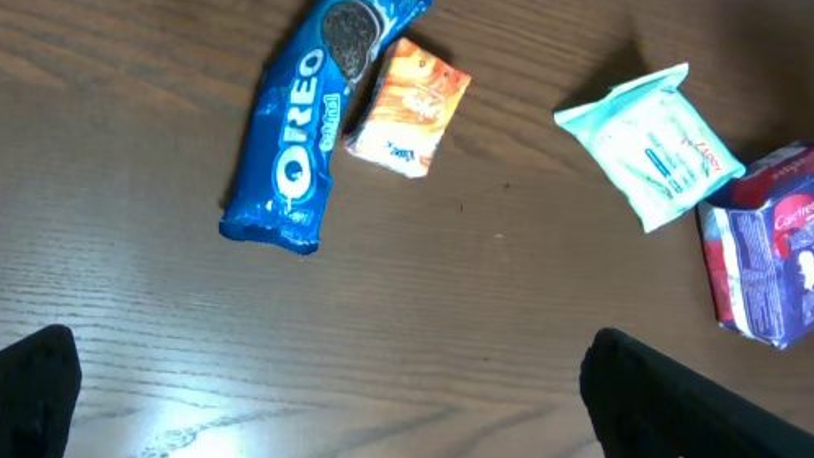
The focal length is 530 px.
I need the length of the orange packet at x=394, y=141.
about 0.071 meters
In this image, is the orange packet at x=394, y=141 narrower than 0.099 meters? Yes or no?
yes
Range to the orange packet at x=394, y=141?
about 0.318 meters
